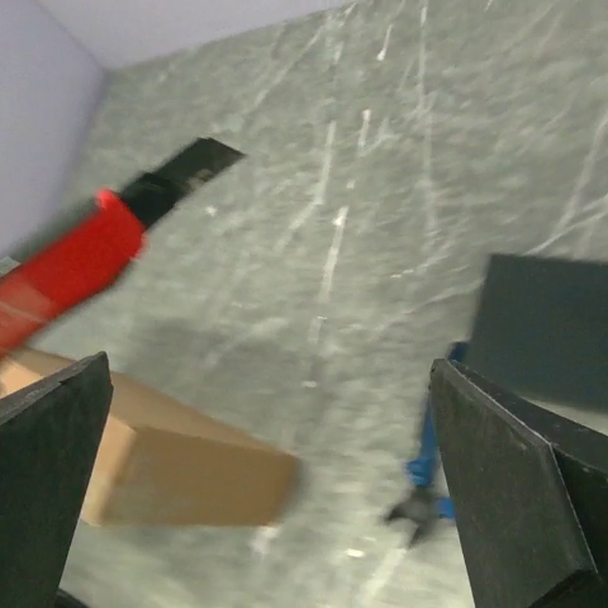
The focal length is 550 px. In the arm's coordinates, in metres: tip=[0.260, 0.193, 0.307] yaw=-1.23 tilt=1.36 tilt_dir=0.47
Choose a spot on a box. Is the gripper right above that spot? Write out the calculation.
Box: at (183, 474)
Going straight down, the gripper lands at: (517, 488)
Error right in the image ~ -0.181 m
Error up in the image ~ 0.007 m
Image right, in the arm's axes = (cos(yaw), sin(yaw)) = (cos(-1.23), sin(-1.23)) = (0.334, -0.942)
Image up, in the arm's axes = (-sin(yaw), cos(yaw)) = (0.942, 0.334)
Move = error right * image right + error up * image up = -0.181 * (0.334, -0.942) + 0.007 * (0.942, 0.334) = (-0.054, 0.173) m
New position = tip + move = (0.260, 0.193) + (-0.054, 0.173) = (0.206, 0.366) m
Length of the move = sqrt((-0.054)**2 + 0.173**2) = 0.181 m
Lined up (within 0.02 m)? 0.181 >= 0.02, so no
